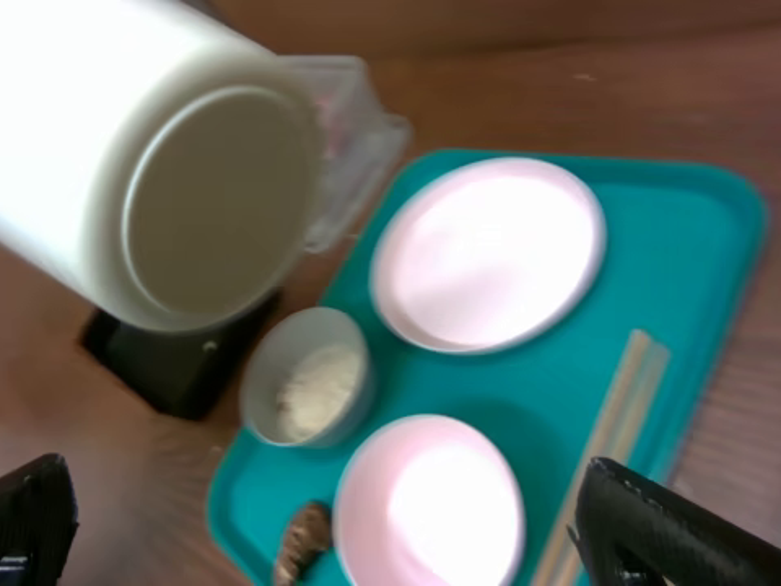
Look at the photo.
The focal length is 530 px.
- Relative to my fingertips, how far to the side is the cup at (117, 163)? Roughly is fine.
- 3 cm to the left.
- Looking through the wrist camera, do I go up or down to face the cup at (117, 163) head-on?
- Up.
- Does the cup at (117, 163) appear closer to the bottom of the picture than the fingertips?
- No.
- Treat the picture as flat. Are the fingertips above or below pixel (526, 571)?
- Above.
